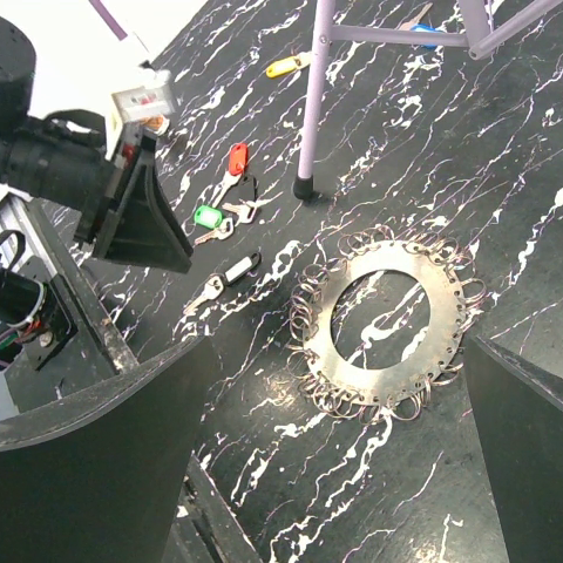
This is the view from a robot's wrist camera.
Looking through the wrist camera, on which side of the gripper would you not find the green-tagged key at (209, 217): right or left?
(A) right
(B) left
(A)

Starting a slow upward pan at the bottom of the picture, which would a viewer see before the other: the red-tagged key at (238, 155) or the silver key at (215, 286)?
(A) the red-tagged key
(B) the silver key
(B)

